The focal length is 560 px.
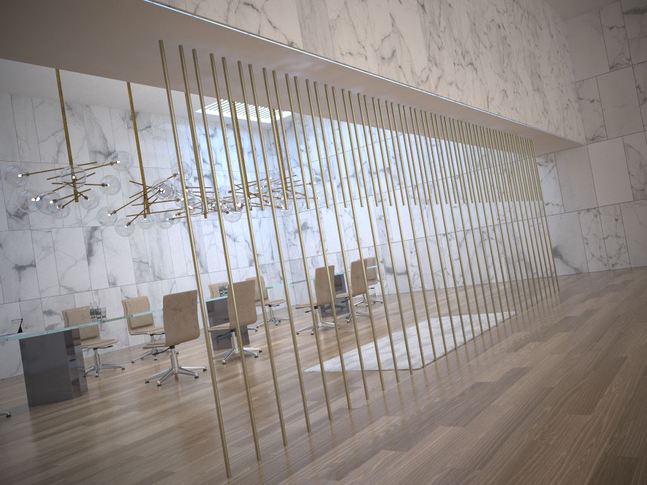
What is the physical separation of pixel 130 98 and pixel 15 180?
6.67 ft

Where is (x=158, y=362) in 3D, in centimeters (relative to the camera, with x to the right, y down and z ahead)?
(-242, 177, 824)

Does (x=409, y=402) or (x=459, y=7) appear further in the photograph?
(x=459, y=7)

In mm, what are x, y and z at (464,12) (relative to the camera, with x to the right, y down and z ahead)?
(1615, -2646, 6437)

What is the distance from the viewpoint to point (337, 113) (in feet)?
14.7

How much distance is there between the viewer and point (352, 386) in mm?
4703

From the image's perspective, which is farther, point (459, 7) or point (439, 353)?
point (459, 7)

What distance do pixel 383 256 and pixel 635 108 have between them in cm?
622

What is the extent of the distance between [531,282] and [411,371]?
23.3 ft

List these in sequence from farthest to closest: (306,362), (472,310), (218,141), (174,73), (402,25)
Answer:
(218,141) → (472,310) → (306,362) → (402,25) → (174,73)

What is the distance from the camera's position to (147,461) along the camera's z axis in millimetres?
3587

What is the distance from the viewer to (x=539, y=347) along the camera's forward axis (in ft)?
16.6

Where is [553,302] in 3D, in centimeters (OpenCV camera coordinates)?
(319, 83, 778)

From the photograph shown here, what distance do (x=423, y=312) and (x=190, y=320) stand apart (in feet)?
13.3

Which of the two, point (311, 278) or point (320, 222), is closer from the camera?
point (320, 222)

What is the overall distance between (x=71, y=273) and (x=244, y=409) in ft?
24.2

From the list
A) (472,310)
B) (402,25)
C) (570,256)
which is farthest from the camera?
(570,256)

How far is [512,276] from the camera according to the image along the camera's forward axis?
39.5 feet

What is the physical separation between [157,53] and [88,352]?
860 centimetres

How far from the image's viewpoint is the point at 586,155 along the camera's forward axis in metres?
11.0

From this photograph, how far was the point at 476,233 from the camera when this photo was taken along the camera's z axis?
490 inches

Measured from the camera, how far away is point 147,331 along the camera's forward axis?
28.6 feet

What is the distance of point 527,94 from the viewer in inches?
318
